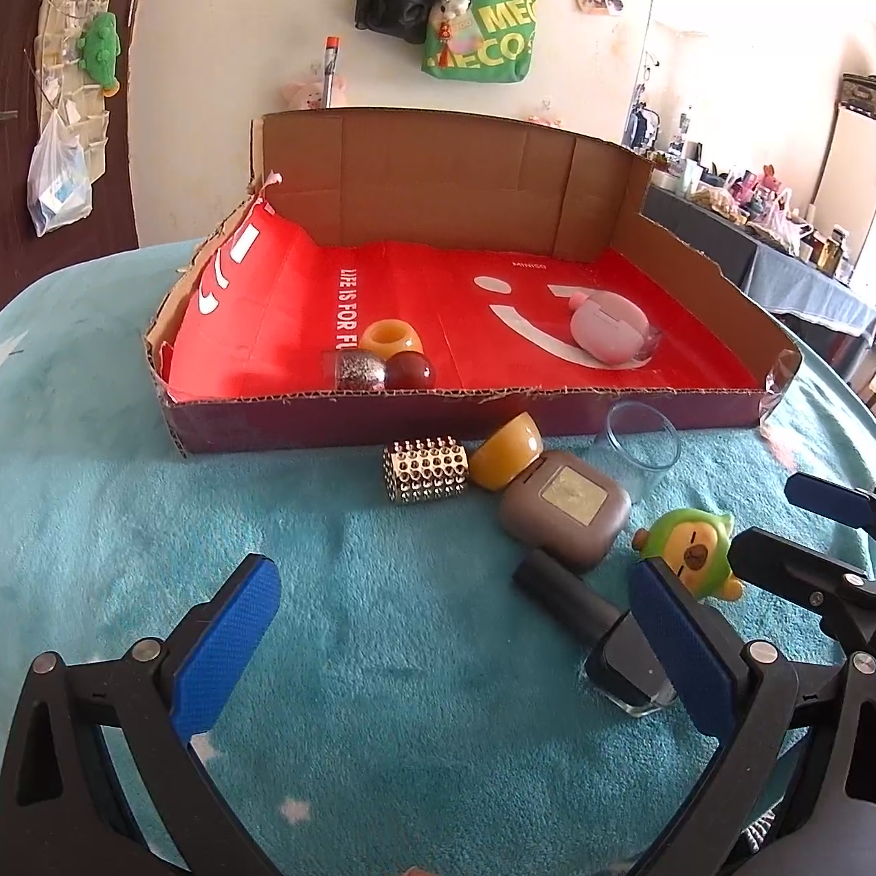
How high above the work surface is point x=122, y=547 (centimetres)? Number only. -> 0.0
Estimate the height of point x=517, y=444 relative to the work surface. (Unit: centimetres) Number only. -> 2.6
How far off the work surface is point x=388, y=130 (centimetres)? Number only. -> 11.5
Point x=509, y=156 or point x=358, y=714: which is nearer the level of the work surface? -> point x=358, y=714
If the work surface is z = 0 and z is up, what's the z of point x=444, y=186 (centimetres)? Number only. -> 6.4
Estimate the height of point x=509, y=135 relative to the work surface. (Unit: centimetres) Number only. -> 12.2
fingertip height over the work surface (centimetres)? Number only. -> 2.6
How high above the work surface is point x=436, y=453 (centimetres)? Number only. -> 2.1
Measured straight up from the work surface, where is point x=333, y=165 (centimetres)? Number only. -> 8.2
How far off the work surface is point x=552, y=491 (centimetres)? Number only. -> 1.6
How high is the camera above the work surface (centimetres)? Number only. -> 14.3
